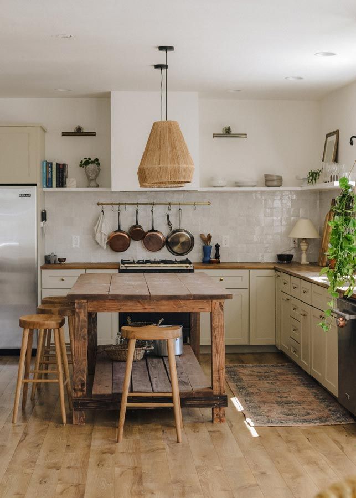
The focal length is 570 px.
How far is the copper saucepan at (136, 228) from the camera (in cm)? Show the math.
Edges: (136, 209), (143, 237)
Real size ~ 33.2 cm
Apparent size = sqrt((143 - 136)**2 + (237 - 209)**2) = 29 px
Distance = focal length * real size / apparent size = 570 * 33.2 / 29 = 652.6 cm
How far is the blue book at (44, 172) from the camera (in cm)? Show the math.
Edges: (44, 160), (44, 187)
Real size ~ 29.7 cm
Apparent size = 187 - 160 = 27 px
Distance = focal length * real size / apparent size = 570 * 29.7 / 27 = 627.0 cm
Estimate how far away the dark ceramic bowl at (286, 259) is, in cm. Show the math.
Edges: (276, 255), (293, 255)
Real size ~ 19.3 cm
Apparent size = 293 - 276 = 17 px
Distance = focal length * real size / apparent size = 570 * 19.3 / 17 = 647.1 cm
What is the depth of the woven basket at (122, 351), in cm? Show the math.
Edges: (103, 350), (152, 350)
Real size ~ 38.9 cm
Apparent size = 152 - 103 = 49 px
Distance = focal length * real size / apparent size = 570 * 38.9 / 49 = 452.5 cm
